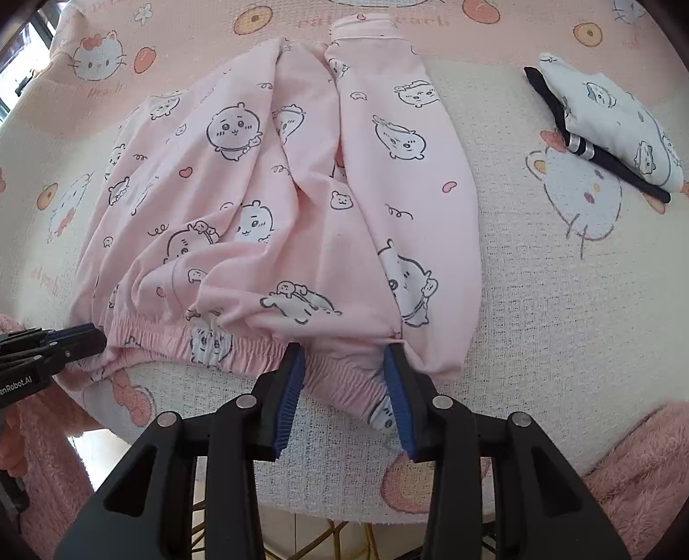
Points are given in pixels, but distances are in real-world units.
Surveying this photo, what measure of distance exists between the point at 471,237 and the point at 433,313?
0.052 metres

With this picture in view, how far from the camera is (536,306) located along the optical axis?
0.452ft

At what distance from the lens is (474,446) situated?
56mm

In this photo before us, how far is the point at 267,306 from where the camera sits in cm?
11.9

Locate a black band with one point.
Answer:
(616, 173)

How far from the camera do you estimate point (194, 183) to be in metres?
0.158

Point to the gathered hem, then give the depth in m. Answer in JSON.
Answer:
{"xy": [343, 374], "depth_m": 0.118}

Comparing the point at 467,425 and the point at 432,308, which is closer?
the point at 467,425

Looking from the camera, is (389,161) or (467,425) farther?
(389,161)

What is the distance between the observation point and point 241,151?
0.539 feet

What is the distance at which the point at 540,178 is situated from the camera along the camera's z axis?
0.166 metres

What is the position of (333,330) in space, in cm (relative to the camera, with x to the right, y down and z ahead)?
(-0.4, 2.1, 11.3)

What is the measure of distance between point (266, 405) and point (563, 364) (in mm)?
170

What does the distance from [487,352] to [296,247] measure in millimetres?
120

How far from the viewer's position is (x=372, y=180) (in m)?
0.149

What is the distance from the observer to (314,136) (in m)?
0.162

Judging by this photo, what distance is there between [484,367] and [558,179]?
0.172 m

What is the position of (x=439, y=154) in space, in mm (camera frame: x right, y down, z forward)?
(65, -86, 163)

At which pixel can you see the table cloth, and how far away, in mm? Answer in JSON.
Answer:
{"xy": [563, 303], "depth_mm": 135}
